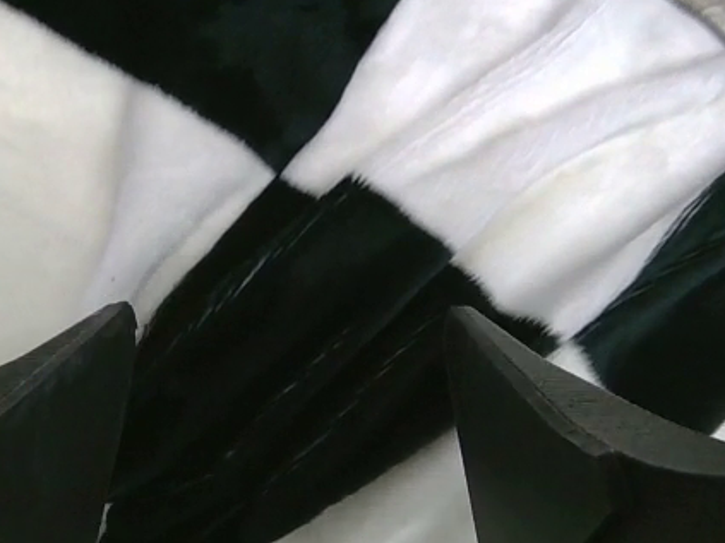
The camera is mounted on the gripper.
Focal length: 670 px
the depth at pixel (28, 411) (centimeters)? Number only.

9.3

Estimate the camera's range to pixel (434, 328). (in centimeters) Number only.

17.6

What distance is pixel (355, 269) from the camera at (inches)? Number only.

6.7

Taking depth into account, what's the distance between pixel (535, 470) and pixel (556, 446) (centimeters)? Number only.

0.9

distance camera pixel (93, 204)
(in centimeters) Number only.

16.5

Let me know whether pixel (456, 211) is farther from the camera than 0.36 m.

Nope

